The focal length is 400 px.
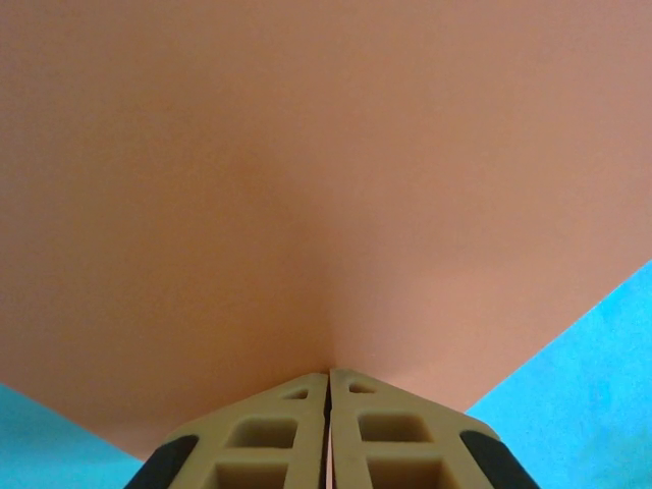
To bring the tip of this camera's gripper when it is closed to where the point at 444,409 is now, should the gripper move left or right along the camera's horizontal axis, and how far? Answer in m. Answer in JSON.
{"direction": "right", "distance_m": 0.021}

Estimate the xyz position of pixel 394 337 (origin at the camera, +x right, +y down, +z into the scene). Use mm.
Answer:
(17, 22, 93)

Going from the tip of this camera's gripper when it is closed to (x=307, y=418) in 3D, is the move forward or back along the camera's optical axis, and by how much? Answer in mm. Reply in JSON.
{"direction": "back", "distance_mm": 25}

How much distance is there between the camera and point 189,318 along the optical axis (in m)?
0.081

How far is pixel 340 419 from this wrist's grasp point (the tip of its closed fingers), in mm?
26

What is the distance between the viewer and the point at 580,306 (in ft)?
0.337

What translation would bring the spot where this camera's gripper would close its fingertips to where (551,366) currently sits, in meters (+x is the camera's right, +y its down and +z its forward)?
(0.066, 0.002, 0.021)

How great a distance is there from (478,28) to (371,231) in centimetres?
4.3

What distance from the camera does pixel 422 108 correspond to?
75 millimetres

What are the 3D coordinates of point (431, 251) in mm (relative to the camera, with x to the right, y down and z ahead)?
(24, 2, 87)

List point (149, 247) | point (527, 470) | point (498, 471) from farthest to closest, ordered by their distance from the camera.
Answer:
point (527, 470) → point (149, 247) → point (498, 471)

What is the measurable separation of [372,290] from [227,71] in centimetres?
5.2

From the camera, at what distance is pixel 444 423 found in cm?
6.6

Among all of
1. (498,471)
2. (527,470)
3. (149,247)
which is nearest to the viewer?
(498,471)

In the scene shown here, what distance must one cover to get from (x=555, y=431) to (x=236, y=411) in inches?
4.36

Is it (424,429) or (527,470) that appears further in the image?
(527,470)

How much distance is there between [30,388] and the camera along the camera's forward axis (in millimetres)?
80

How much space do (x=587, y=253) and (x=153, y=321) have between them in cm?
10.2

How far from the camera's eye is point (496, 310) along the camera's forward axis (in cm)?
9.7

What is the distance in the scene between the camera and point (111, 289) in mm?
76

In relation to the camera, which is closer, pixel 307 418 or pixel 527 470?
pixel 307 418

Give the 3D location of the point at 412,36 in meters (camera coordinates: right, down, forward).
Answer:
(0.016, -0.037, 0.070)

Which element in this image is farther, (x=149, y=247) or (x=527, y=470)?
(x=527, y=470)

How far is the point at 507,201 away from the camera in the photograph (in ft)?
0.283

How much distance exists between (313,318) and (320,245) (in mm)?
17

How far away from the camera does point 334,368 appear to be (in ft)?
0.299

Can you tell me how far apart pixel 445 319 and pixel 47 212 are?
0.279 feet
